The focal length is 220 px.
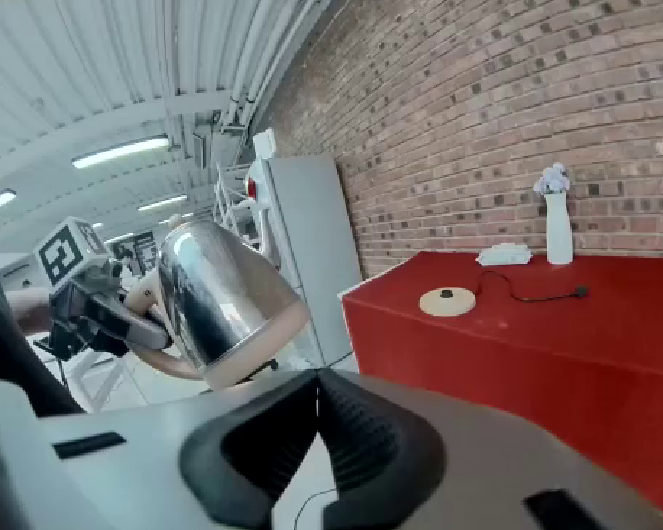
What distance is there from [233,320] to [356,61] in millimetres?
1581

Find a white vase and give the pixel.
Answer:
(556,232)

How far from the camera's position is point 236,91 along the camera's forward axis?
66.47 inches

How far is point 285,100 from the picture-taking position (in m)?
1.826

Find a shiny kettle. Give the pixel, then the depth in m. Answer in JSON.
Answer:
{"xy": [213, 297], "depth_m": 0.200}

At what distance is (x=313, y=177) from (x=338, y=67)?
804mm

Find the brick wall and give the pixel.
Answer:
[547, 71]

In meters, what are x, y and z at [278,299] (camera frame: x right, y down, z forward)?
(-0.058, 0.038, 0.235)

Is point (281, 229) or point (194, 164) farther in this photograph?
point (194, 164)

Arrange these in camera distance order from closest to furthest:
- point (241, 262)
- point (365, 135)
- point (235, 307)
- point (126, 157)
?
point (235, 307)
point (241, 262)
point (365, 135)
point (126, 157)

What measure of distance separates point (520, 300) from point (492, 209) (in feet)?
1.676

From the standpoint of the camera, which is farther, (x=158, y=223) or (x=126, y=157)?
(x=158, y=223)

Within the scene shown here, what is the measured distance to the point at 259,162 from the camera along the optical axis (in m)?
1.212

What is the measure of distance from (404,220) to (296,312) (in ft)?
3.775

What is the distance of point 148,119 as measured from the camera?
1.710 meters

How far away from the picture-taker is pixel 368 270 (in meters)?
1.663

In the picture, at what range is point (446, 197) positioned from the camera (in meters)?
0.981

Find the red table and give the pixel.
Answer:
(575, 374)

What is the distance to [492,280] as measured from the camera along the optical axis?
2.099 feet

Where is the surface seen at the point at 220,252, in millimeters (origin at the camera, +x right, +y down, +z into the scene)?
(-121, -13, 222)

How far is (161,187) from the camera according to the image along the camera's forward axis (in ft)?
12.463
